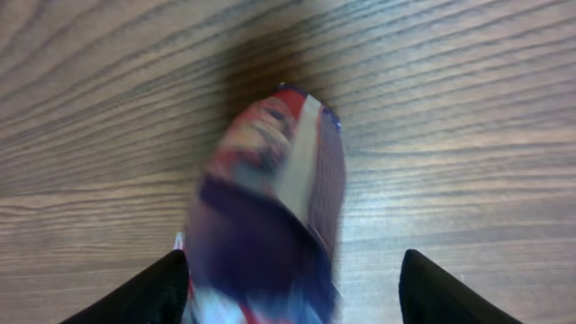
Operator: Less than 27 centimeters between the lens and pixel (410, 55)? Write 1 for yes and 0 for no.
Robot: 1
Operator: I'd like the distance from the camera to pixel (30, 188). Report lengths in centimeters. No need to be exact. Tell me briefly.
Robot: Pixel (30, 188) appears at a camera distance of 22 centimeters.
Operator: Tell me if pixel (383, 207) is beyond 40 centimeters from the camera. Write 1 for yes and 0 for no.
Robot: 0
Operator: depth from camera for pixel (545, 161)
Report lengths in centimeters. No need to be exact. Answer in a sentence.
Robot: From where the picture was taken, pixel (545, 161) is about 18 centimeters away.
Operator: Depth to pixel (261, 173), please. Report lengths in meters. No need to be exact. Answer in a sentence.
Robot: The estimated depth of pixel (261, 173) from the camera is 0.11 meters.
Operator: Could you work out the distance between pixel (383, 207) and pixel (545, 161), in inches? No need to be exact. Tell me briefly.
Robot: Between pixel (383, 207) and pixel (545, 161), the distance is 4 inches.
